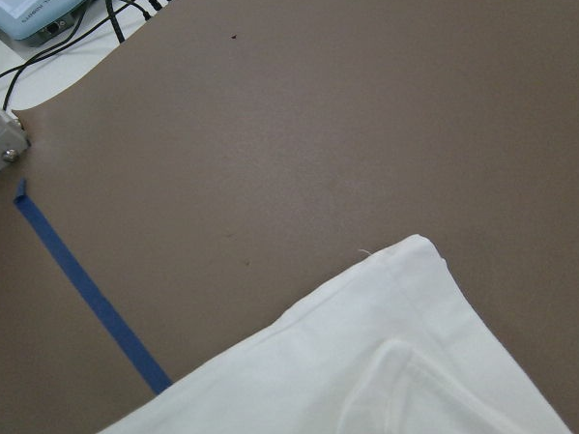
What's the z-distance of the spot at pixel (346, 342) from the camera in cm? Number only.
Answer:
21.4
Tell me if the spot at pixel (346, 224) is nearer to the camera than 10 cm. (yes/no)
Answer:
No.
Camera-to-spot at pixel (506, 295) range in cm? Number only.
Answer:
20.9
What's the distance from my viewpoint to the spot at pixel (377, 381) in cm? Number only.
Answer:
20.3
